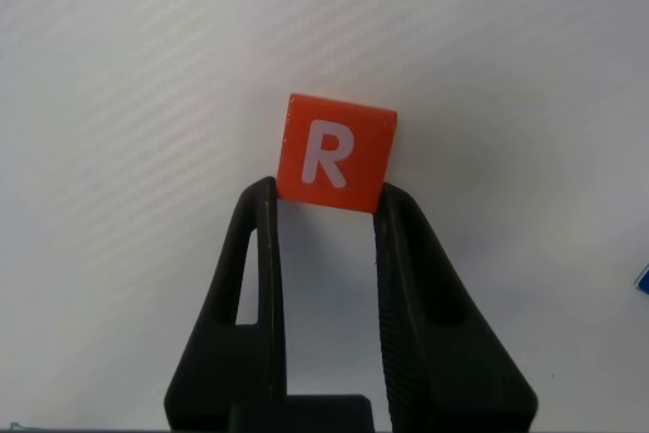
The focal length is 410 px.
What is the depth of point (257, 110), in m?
0.12
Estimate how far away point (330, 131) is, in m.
0.11
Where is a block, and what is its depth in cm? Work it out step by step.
Pixel: (339, 132)
Endpoints: (326, 206), (344, 102)
Apparent size = √((344 − 326)² + (206 − 102)²) = 106 px
Real size ≈ 2.9 cm
Distance = focal length × real size / apparent size = 410 × 2.9 / 106 = 11.2 cm
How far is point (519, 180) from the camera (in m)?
0.13
